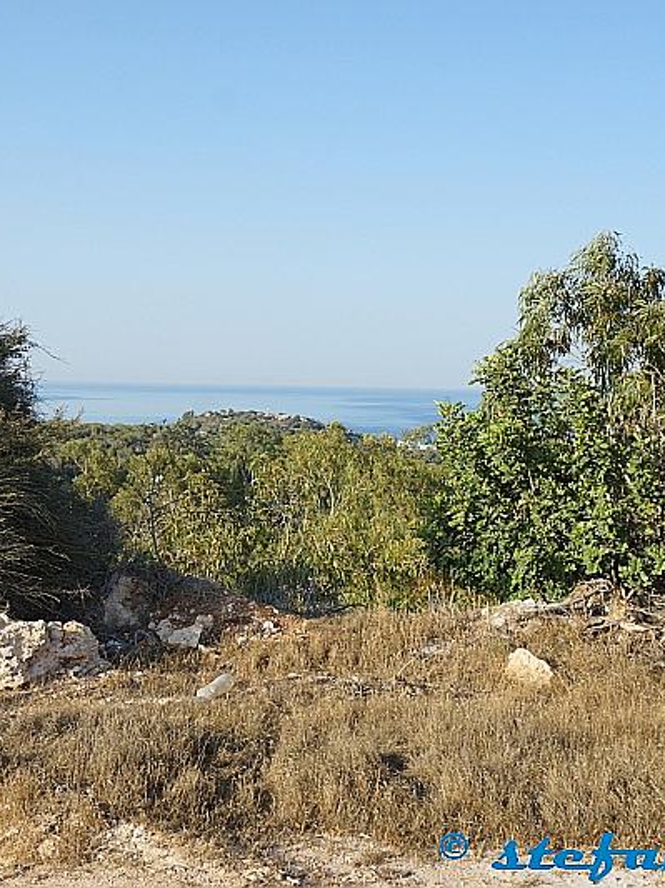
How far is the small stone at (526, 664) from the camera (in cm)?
812.5
